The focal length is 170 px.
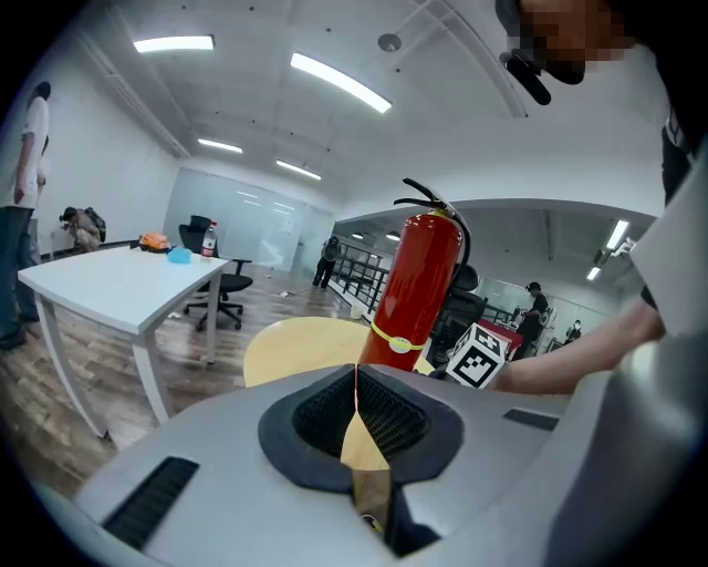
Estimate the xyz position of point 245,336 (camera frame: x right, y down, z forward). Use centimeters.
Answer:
(-109.7, 53.2, 145.9)

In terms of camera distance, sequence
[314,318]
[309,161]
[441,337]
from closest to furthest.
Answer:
[314,318]
[441,337]
[309,161]

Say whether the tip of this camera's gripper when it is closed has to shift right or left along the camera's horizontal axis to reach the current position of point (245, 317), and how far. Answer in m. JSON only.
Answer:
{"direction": "left", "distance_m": 1.332}

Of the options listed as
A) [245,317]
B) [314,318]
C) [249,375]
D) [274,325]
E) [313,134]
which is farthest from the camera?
[313,134]

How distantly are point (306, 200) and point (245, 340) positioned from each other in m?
4.734

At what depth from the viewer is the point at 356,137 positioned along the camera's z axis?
3.079 meters

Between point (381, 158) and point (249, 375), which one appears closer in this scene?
point (249, 375)

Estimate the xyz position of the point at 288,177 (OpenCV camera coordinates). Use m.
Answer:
(-2.054, -3.259, 4.471)

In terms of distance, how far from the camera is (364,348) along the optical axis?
14.85 inches

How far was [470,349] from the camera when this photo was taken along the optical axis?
0.702ft

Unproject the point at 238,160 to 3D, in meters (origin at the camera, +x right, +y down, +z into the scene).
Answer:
(-3.451, -3.658, 3.695)

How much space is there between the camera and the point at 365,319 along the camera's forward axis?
300.2cm

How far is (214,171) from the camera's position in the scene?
349.1 cm

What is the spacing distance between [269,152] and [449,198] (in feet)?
17.006

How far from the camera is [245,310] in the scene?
1941 millimetres

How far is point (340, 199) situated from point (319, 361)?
5.699m

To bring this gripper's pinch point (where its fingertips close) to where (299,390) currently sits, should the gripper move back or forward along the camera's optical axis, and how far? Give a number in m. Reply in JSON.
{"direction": "back", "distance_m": 0.037}

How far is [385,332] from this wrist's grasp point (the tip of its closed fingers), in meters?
0.230

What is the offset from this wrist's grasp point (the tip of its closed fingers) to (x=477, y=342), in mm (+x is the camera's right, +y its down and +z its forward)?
(176, 37, 101)

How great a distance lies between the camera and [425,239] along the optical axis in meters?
0.300

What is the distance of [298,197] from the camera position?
475.5 cm

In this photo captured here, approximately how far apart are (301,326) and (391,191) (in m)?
3.433

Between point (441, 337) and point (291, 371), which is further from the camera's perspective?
point (441, 337)

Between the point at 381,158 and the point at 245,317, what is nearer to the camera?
the point at 245,317

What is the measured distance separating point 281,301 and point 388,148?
3923 millimetres

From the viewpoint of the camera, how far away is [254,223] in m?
4.382

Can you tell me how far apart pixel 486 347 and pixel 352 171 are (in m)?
5.572
